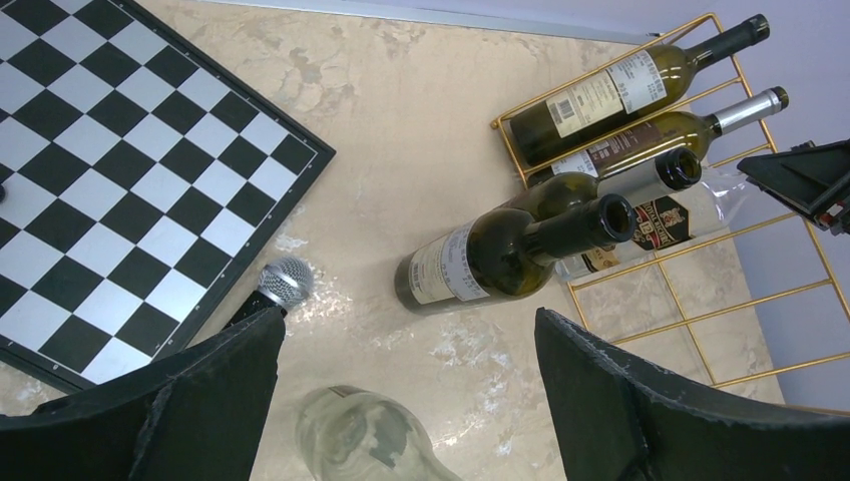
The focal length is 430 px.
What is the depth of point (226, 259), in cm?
40.6
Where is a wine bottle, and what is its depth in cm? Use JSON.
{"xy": [645, 82], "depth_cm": 49.2}
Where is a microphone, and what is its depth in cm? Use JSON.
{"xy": [285, 288], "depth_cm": 39.6}
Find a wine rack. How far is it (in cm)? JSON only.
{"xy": [701, 20], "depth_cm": 51.0}
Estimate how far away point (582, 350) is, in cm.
10.9
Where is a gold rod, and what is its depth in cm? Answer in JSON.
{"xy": [822, 283], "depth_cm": 49.0}
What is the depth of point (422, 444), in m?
0.269
